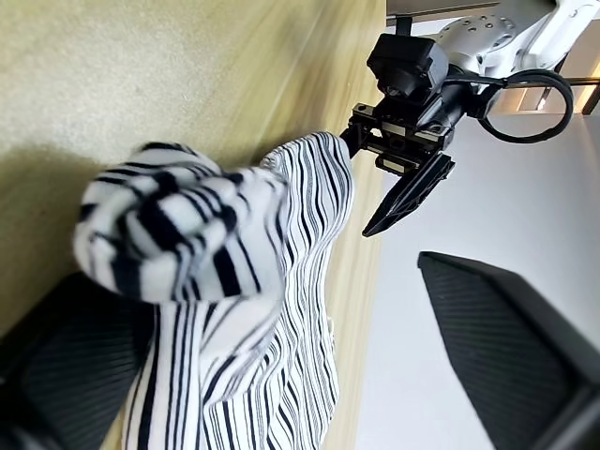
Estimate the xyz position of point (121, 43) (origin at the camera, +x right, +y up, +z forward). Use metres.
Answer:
(-0.050, 0.056, 0.079)

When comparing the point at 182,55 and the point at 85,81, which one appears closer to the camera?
the point at 85,81

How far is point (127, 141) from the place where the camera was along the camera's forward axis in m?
0.08

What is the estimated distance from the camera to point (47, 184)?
66 millimetres

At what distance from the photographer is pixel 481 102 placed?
23.1cm

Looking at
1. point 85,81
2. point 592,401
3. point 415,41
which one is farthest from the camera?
point 415,41

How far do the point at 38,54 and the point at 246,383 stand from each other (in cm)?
14.4

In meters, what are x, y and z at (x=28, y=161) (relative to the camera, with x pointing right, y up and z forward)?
(-0.060, 0.018, 0.062)

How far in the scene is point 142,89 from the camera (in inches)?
3.41

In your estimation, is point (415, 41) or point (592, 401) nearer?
point (592, 401)

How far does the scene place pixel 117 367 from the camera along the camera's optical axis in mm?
70

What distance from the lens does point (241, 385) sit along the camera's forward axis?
14.0 centimetres

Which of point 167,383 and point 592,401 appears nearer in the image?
point 592,401

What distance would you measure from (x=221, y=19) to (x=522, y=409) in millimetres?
165

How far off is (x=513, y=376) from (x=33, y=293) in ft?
0.35

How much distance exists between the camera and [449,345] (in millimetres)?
82

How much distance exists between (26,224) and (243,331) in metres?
0.07

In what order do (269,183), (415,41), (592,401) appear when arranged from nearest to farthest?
(592,401) → (269,183) → (415,41)

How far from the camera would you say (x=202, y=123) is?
115 mm

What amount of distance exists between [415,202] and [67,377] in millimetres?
252

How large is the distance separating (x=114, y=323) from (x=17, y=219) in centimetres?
3.1

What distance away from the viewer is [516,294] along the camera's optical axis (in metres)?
0.06

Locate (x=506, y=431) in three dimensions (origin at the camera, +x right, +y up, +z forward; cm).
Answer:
(4.4, -4.0, 6.0)
